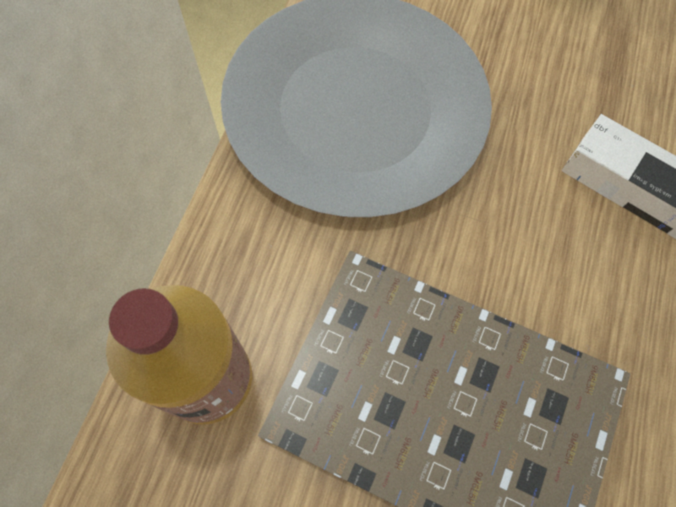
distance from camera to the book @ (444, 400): 0.414 meters
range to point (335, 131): 0.505 meters
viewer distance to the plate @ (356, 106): 0.516 meters
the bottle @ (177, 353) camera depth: 0.292 meters
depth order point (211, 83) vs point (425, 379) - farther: point (211, 83)
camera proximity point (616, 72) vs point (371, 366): point (371, 366)
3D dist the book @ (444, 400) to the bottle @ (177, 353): 0.208 meters
